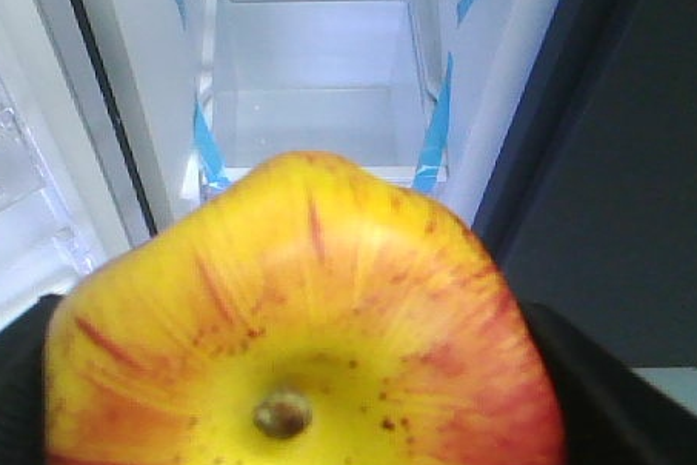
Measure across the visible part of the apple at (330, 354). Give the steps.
True span ~ 6.1 cm
Edge pixels: (45, 354), (537, 354)
Span in pixels = 537 - 45 = 492 px
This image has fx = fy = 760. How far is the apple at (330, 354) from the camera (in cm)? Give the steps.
Distance = focal length * true span / span in pixels = 760 * 6.1 / 492 = 9.4 cm
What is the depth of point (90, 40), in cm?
57.8
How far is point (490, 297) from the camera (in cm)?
9.4
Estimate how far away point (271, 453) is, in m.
0.09
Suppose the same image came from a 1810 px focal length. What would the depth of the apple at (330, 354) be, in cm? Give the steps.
Distance = focal length * true span / span in pixels = 1810 * 6.1 / 492 = 22.4 cm
